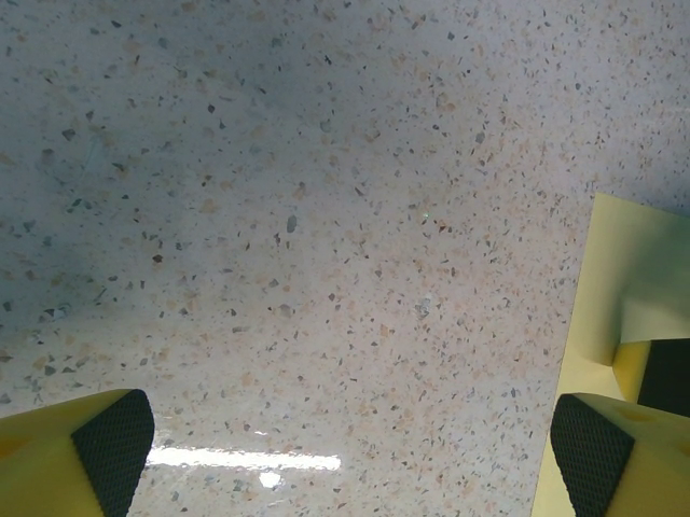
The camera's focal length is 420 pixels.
Could you figure out which of the point at x=382, y=207 and the point at x=71, y=50 is farther away?
[A] the point at x=382, y=207
[B] the point at x=71, y=50
=> A
checking depth order, the point at x=678, y=247 or the point at x=371, y=18 nearer the camera?
[A] the point at x=371, y=18
[B] the point at x=678, y=247
=> A
Report the depth value at the point at x=499, y=263.
[A] 180 mm
[B] 295 mm
=> A
What is the depth value of the point at x=340, y=331?
[A] 87 mm
[B] 150 mm
=> B
Give the depth of the point at x=575, y=167 relative to the camera.
[A] 194 mm
[B] 377 mm
=> A
So how far is the point at x=340, y=331 from the point at x=371, y=18?
[A] 106 mm
[B] 60 mm
[C] 33 mm
=> A
